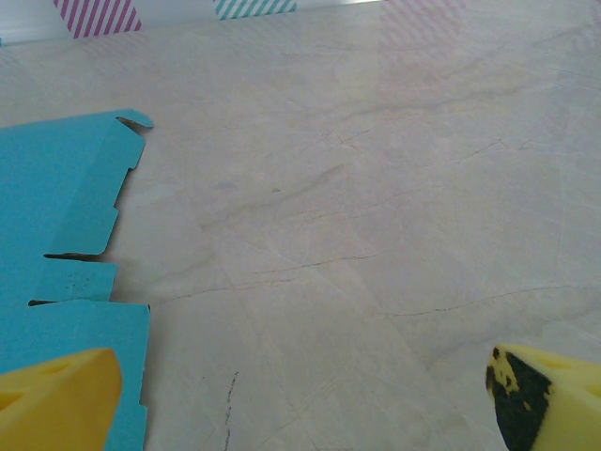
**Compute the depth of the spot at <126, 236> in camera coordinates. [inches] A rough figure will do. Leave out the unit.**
9

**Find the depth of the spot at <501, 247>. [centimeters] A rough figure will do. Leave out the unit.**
18

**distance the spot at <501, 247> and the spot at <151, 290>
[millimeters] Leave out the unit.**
181

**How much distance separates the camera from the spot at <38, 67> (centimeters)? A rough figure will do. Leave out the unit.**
38

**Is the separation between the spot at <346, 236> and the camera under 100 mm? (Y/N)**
N

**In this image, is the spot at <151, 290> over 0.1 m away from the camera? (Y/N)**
Y

